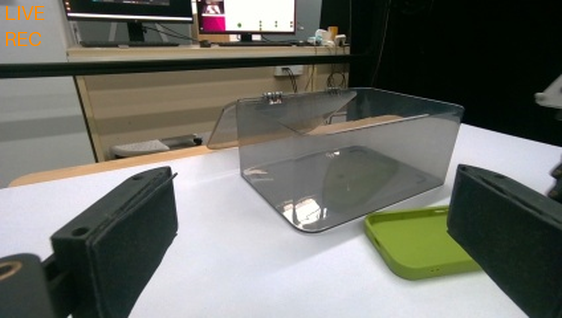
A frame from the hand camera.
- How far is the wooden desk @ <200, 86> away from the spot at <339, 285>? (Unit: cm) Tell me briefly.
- Straight line: 134.9cm.
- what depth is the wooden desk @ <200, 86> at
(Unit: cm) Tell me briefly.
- Maybe 140.8cm.
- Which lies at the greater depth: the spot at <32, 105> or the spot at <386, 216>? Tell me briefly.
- The spot at <32, 105> lies farther out.
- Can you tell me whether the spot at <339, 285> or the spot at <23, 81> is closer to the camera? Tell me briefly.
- Pretty sure it's the spot at <339, 285>.
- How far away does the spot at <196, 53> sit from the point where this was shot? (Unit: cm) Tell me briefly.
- I'd estimate 133.5cm.
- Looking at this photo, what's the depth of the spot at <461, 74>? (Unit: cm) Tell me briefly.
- It's 120.4cm away.
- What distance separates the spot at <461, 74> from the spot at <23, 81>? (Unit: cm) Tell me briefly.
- My estimate is 172.9cm.
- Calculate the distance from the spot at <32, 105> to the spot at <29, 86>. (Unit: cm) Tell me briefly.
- Estimated: 7.0cm.
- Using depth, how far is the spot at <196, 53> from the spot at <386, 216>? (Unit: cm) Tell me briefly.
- Just about 128.5cm.
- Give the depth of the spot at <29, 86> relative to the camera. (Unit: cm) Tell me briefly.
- Roughly 107.0cm from the viewpoint.
